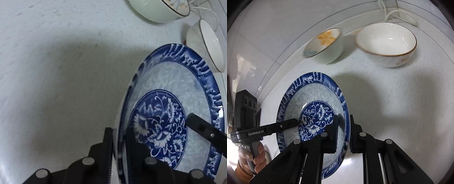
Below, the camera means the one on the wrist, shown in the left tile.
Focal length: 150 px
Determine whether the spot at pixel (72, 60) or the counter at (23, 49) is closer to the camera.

counter at (23, 49)

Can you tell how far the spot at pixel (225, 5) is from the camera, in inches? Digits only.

15.3

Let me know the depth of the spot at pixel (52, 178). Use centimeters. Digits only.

6.8

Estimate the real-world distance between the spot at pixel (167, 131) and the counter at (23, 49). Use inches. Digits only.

7.9

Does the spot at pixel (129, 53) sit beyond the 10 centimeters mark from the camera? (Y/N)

Y

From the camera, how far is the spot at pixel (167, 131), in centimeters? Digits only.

18.3

